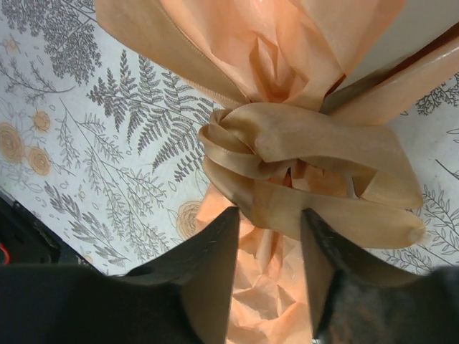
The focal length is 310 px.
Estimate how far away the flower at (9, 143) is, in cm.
29.5
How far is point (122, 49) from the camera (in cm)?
22.4
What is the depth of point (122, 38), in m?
0.140
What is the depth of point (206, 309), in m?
0.078
